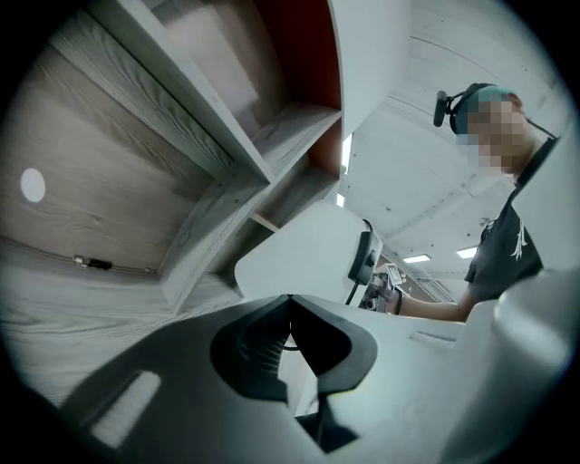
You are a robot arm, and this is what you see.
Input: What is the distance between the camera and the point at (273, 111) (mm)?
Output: 251 millimeters.
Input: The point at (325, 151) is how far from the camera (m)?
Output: 0.371 meters.
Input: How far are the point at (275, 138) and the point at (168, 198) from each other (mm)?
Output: 236 millimeters.
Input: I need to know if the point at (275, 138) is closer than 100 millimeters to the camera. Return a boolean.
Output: False
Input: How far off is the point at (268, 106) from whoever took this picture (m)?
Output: 0.235 meters.
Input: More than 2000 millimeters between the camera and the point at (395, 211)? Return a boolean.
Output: True
